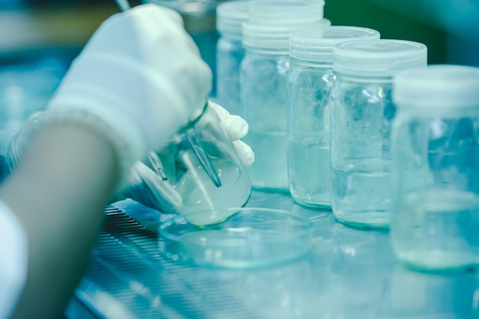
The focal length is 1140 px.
camera proximity the white latex glove located at x=135, y=82 vs the glass flask located at x=365, y=127: white latex glove
3D dist the glass flask located at x=365, y=127 to the white latex glove located at x=135, y=82 (metres): 0.191
the petri dish located at x=239, y=239 vs the glass flask located at x=365, y=127 bigger: glass flask
gripper opening for the white latex glove located at x=135, y=82 (metres): 0.084
point-to-point distance the white plastic lid located at x=378, y=57–the petri dish located at x=239, y=239 (metres): 0.156
the white plastic lid located at x=378, y=57 max extent (metres): 0.064
